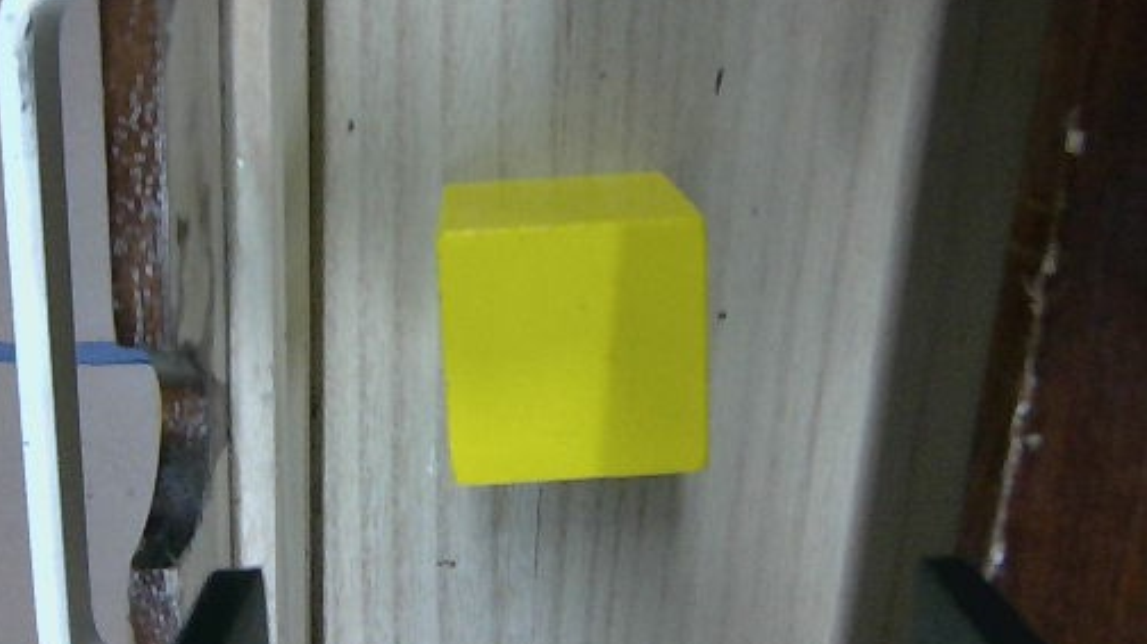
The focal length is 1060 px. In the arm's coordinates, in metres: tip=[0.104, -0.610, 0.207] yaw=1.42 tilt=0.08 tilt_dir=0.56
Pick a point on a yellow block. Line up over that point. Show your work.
Yellow block: pixel (572, 278)
Where the gripper would land: (556, 476)
Offset right in the image ≈ 0.003 m
Offset up in the image ≈ 0.039 m
Image right, in the arm's axes = (cos(yaw), sin(yaw)) = (cos(1.42), sin(1.42)) = (0.150, 0.989)
Image up, in the arm's axes = (-sin(yaw), cos(yaw)) = (-0.989, 0.150)
Move = offset right · image right + offset up · image up = 0.003 · (0.150, 0.989) + 0.039 · (-0.989, 0.150) = (-0.038, 0.009) m
Goal = tip + move = (0.104, -0.610) + (-0.038, 0.009) = (0.066, -0.601) m
Distance to move = √((-0.038)² + 0.009²) = 0.039 m
Lined up before the move (within 0.02 m)? 0.039 ≥ 0.02, so no
